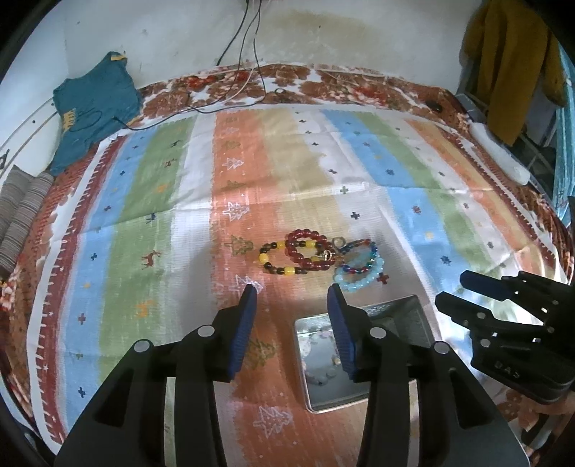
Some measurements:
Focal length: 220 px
**Tell me how far into the scene the point at (399, 277) sits, measured from the camera. Use inches. Roughly is fine. Tell me briefly.**
Around 12 inches.

**Does the gap between the lens and the point at (430, 84) exceed 17 inches? Yes or no?**
Yes

**Could you work out the distance between the point at (244, 257) and the point at (277, 84)? Use inches. Roughly is fine. Tell me briefly.**
Estimated: 28 inches.

**the depth at the point at (238, 50)? Use inches. Roughly is fine. Answer in a sentence.**
The camera is 26 inches from the point at (238, 50).

**What distance separates the point at (161, 322) from the camera? Use inches. Roughly is fine. Answer in a sentence.**
That's 9 inches.

**What is the Euclidean distance between the point at (238, 50) and the point at (445, 333)? Use inches. Roughly is fine. Tell me briefly.**
Approximately 44 inches.

